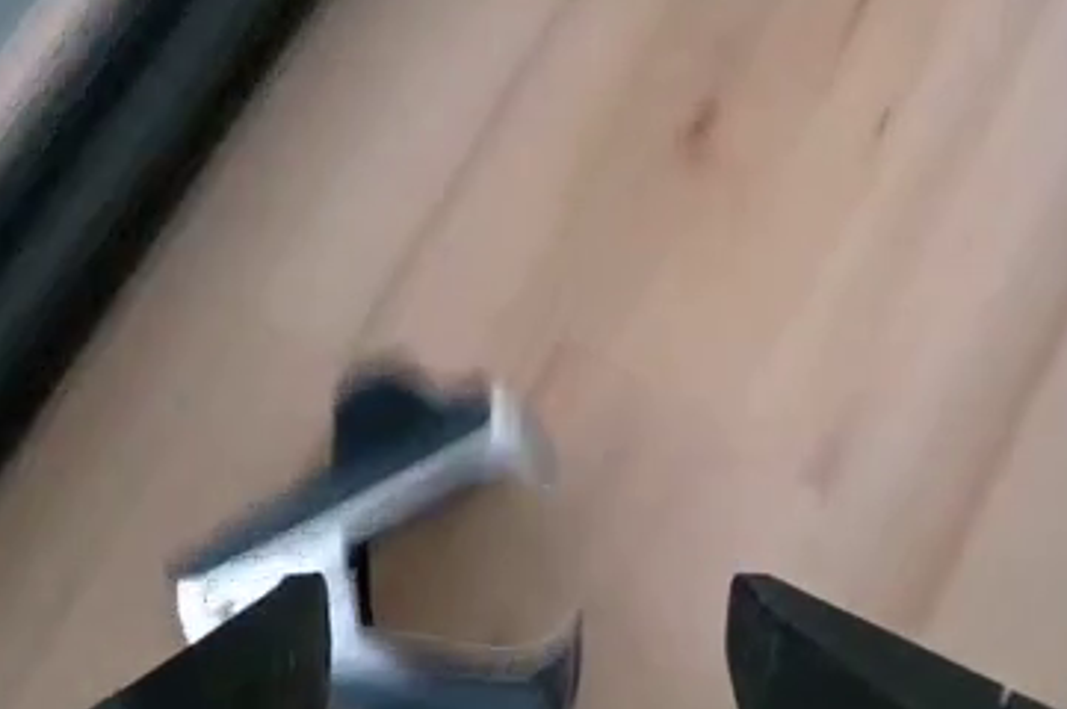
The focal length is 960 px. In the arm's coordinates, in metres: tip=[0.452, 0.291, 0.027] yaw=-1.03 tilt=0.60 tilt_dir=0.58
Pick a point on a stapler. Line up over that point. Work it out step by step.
Stapler: pixel (465, 704)
Where the gripper would land: (526, 642)
Gap right in the image ≈ -0.009 m
Gap up in the image ≈ -0.009 m
Image right, in the arm's axes = (cos(yaw), sin(yaw)) = (cos(-1.03), sin(-1.03)) = (0.515, -0.857)
Image up, in the arm's axes = (-sin(yaw), cos(yaw)) = (0.857, 0.515)
Move = gap right × image right + gap up × image up = -0.009 × (0.515, -0.857) + (-0.009) × (0.857, 0.515) = (-0.012, 0.003) m
New position = tip + move = (0.452, 0.291) + (-0.012, 0.003) = (0.440, 0.294) m
Distance to move = √((-0.012)² + 0.003²) = 0.012 m
Lined up to begin with (within 0.02 m)? 0.012 < 0.02, so yes
